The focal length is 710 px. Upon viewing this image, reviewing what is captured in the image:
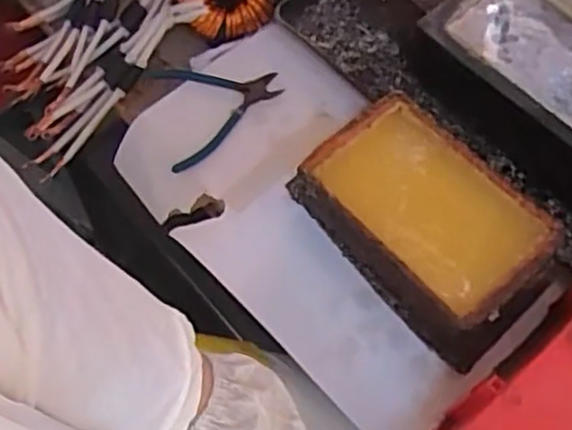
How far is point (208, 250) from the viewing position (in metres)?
0.658

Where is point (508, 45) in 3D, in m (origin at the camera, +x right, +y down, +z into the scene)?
(0.210, -0.161, 0.681)

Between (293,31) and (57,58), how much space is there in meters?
0.265

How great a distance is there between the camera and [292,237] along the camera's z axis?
26.49 inches

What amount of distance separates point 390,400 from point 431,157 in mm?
218

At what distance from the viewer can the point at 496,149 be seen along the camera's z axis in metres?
0.712

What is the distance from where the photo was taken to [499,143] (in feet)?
2.314

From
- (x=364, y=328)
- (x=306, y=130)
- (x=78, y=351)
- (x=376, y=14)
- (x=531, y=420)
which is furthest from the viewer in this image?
(x=376, y=14)

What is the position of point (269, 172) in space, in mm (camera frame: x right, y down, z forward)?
(-17, -42, 703)

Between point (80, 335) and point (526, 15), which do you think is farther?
point (526, 15)

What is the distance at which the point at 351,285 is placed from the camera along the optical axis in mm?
654

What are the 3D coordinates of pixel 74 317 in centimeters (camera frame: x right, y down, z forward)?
(-8.4, 4.0, 27.9)

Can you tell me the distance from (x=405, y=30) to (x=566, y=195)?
243 millimetres

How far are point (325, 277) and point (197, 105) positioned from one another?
0.738 feet

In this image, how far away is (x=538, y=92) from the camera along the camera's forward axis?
65.3cm

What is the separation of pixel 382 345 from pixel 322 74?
0.288 metres

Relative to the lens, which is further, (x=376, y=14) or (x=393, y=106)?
(x=376, y=14)

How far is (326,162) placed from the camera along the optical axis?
63.5 centimetres

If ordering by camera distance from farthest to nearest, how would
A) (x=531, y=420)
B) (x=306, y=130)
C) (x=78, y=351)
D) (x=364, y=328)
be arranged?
1. (x=306, y=130)
2. (x=364, y=328)
3. (x=531, y=420)
4. (x=78, y=351)

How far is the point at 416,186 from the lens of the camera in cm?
66.2

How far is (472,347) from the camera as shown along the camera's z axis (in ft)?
2.022

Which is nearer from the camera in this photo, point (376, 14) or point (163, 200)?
point (163, 200)

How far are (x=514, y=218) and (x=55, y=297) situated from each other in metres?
0.457
